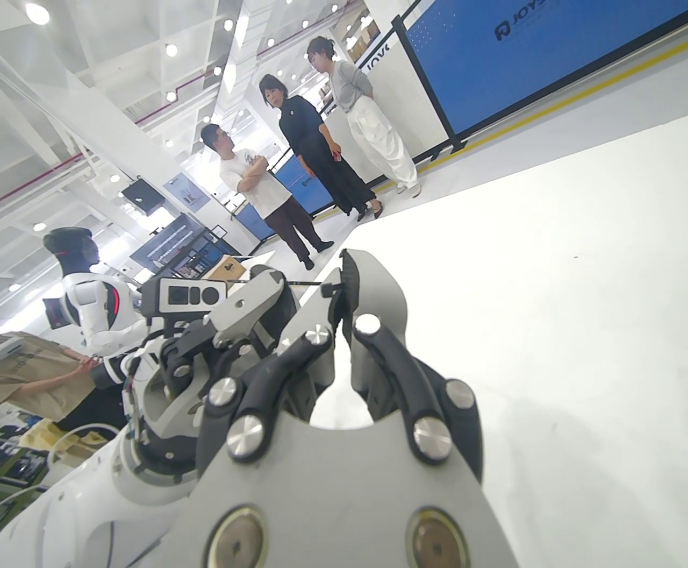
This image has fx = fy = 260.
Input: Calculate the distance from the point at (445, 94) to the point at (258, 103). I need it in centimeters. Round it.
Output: 393 centimeters
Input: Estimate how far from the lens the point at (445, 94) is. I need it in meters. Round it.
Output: 2.06 meters
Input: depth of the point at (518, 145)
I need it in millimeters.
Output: 1669 millimeters
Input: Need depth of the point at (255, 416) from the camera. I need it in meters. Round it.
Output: 0.06 meters
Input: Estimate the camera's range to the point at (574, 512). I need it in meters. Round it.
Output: 0.15 meters
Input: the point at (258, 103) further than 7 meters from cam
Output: no
